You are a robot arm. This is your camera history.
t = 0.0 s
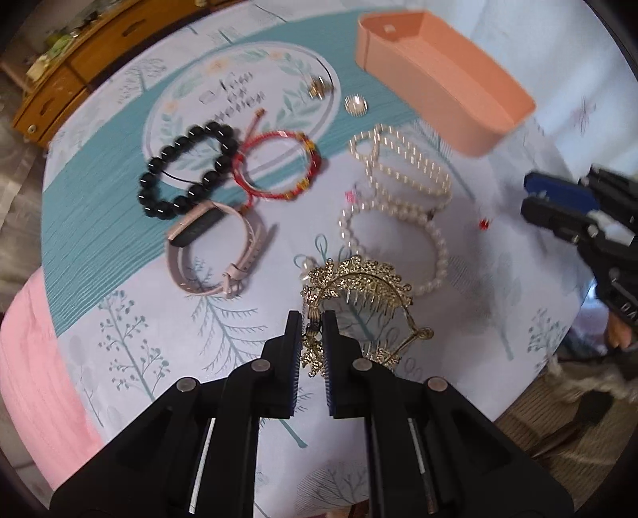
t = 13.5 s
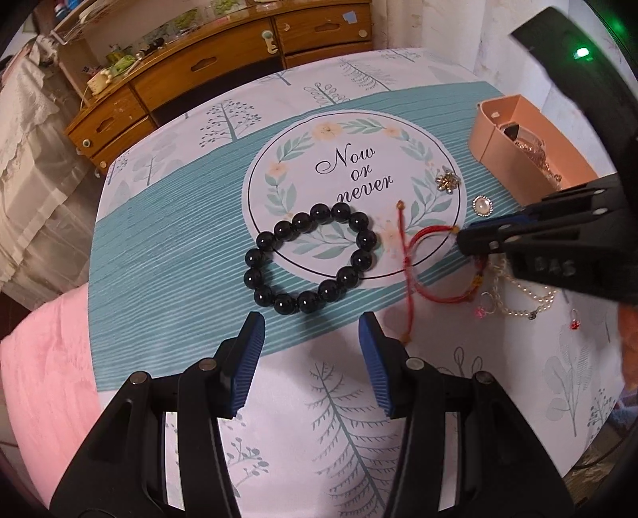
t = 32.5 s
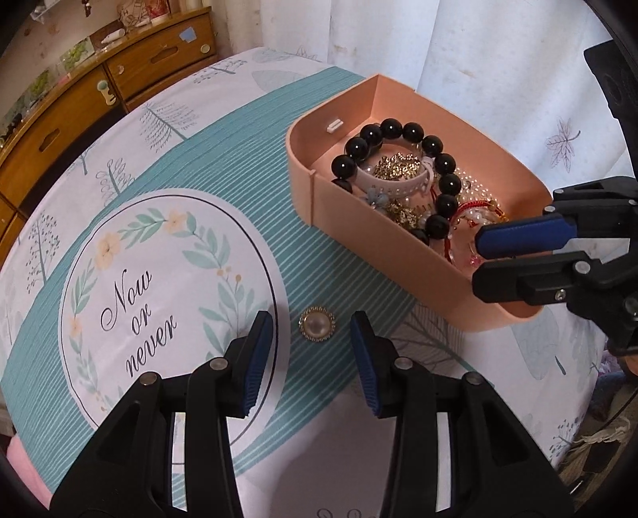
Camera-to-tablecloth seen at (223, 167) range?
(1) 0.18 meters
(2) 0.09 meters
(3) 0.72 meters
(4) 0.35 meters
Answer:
(1)
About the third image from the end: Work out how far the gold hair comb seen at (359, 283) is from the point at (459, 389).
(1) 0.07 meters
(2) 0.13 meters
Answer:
(2)
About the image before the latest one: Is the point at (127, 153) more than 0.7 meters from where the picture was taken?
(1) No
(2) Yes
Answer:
(1)
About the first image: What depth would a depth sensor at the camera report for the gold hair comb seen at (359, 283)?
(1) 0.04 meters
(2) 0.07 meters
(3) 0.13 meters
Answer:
(3)
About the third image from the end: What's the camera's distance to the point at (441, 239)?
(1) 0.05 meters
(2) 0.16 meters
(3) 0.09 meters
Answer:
(2)
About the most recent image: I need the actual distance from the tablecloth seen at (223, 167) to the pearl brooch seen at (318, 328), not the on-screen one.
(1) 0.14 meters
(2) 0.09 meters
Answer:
(1)
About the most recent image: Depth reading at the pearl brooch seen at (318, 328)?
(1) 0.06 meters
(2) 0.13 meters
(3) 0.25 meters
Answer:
(2)
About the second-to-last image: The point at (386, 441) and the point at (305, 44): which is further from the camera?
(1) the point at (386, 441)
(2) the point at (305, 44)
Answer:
(2)
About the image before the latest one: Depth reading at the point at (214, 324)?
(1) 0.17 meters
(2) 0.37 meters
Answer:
(1)
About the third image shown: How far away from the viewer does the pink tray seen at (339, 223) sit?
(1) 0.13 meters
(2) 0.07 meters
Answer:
(1)
